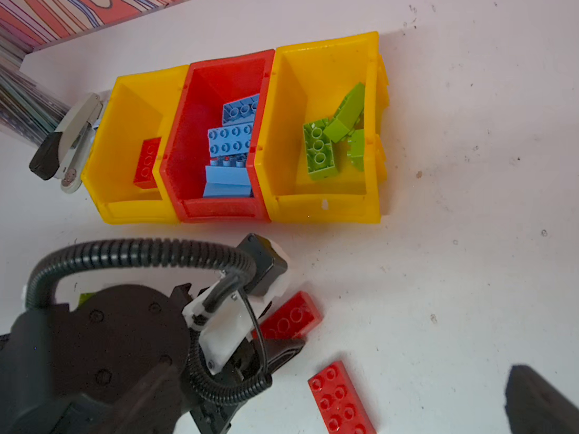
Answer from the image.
If a divider were set up midway between the blue brick located at (229, 137) and the red lego located at (349, 424), which compartment would the red lego located at (349, 424) end up in, from the camera's view: right or left?
A. left
B. right
B
Which side of the gripper, right or left, faces away from the blue brick located at (229, 137) in the camera image?
A. left
B. right
B
